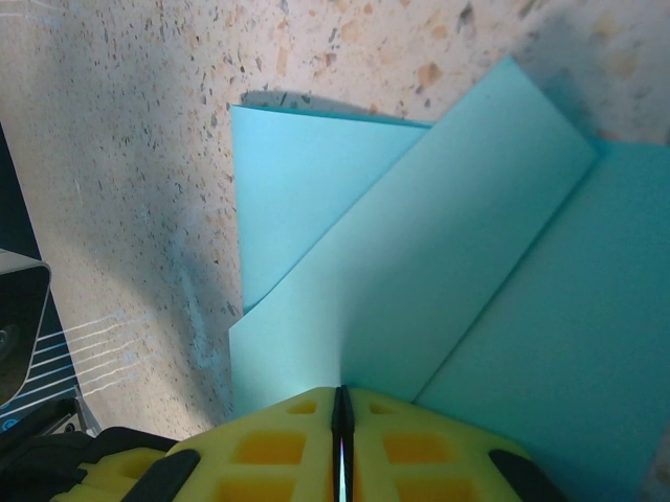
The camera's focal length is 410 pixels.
How far is the point at (56, 88) away from the point at (175, 50), in inches? Roughly is fine. Spell it out.
Answer:
Seven inches.
Which one is closer up, the point at (151, 194) or the point at (56, 88)?
Answer:
The point at (151, 194).
what is distance of the point at (154, 180) to the camera
Answer in inches. Roughly is fine. Spell it out.
Answer:
Six inches.
Is the gap between the camera and the point at (175, 50) smaller than 3 inches? Yes or no?
Answer:
No.
what depth is the point at (87, 180) at
Answer in inches. Roughly is fine. Spell it out.
Answer:
Nine inches.
Depth-wise, which is further back, the point at (17, 106) or the point at (150, 416)?
Answer:
The point at (17, 106).
how far apart the point at (154, 180) and the point at (150, 416)
Answer in inches. Roughly is fine. Spell it out.
Answer:
Seven inches.
